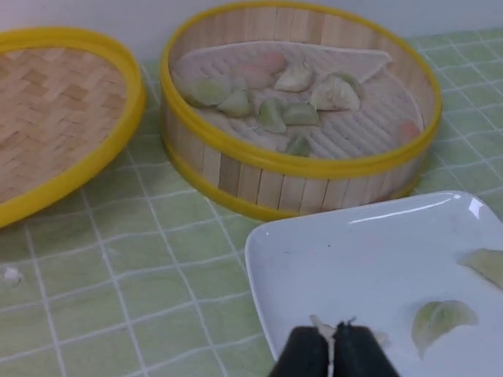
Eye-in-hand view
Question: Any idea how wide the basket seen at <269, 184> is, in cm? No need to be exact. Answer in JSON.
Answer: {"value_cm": 25}

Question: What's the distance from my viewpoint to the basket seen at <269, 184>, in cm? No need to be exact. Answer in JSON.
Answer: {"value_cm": 53}

